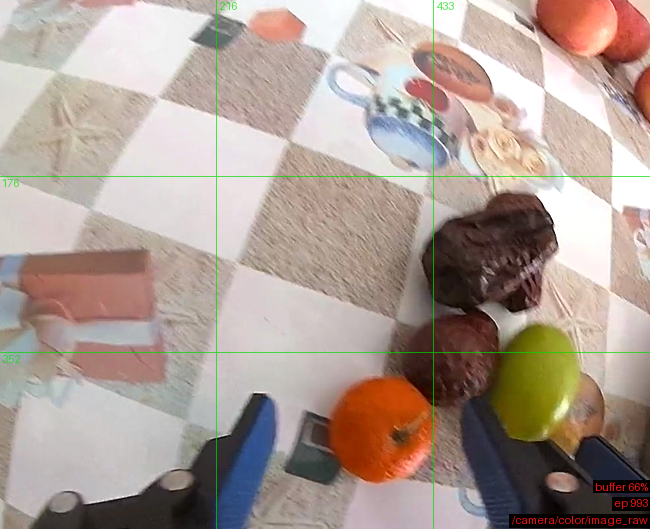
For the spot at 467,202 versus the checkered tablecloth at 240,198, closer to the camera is the checkered tablecloth at 240,198.
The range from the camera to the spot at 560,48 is 25.8 centimetres.
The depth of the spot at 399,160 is 17.9 centimetres.
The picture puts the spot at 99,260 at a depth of 13.5 centimetres.
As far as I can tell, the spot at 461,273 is 13.6 centimetres from the camera.
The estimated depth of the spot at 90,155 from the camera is 14.5 centimetres.
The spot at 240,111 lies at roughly 16.8 centimetres from the camera.
